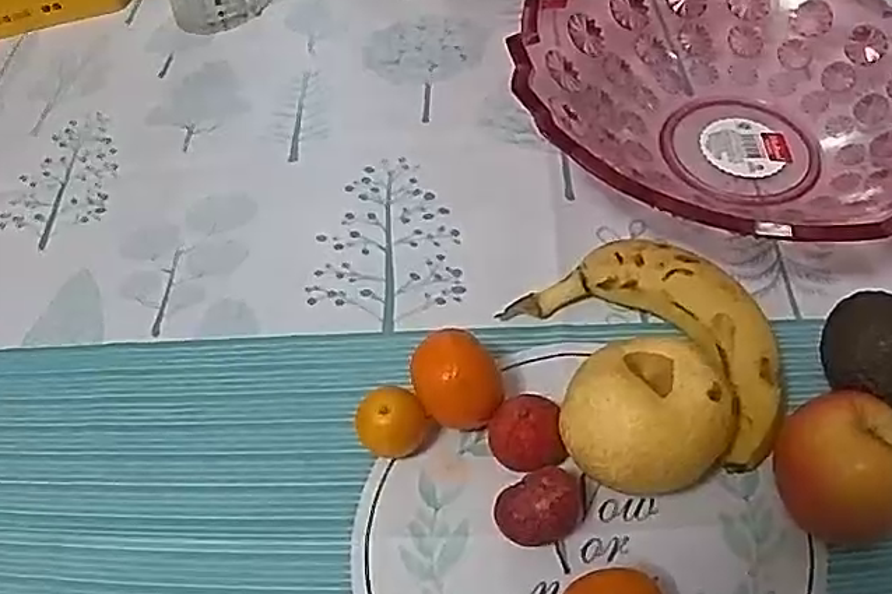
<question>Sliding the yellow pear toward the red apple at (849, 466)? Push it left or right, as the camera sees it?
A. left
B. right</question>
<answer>B</answer>
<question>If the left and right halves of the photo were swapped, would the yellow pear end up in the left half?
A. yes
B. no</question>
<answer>A</answer>
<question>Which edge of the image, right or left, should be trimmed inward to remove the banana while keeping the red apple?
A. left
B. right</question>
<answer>A</answer>
